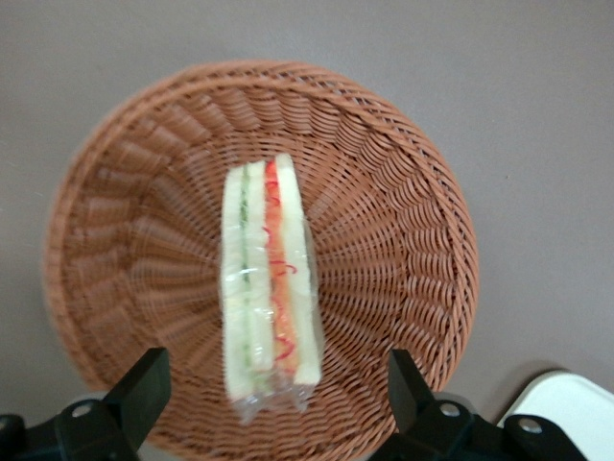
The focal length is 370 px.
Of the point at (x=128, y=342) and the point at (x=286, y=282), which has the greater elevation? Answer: point at (x=286, y=282)
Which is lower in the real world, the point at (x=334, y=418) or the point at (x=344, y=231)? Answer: point at (x=344, y=231)
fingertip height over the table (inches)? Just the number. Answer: 5.6
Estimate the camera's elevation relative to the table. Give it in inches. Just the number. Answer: 11.6
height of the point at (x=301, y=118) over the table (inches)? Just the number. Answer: 1.1
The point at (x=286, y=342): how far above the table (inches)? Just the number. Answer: 4.8
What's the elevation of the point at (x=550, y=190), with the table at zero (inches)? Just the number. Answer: 0.0
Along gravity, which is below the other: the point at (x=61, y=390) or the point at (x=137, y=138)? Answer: point at (x=61, y=390)
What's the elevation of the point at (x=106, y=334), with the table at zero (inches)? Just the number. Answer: 1.3
